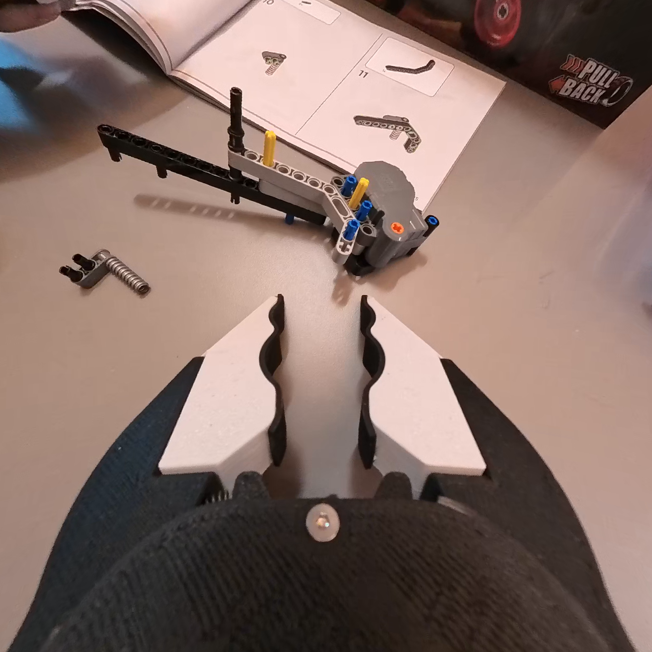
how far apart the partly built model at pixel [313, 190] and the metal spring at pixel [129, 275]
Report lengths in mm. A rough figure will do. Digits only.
107
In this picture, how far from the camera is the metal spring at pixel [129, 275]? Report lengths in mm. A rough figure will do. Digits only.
150
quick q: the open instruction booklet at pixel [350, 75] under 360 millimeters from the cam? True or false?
True
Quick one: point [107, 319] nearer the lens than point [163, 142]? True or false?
True
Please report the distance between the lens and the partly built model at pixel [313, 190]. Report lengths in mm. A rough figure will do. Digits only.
140
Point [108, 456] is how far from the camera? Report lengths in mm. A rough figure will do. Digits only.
63
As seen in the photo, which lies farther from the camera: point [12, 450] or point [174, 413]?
point [12, 450]
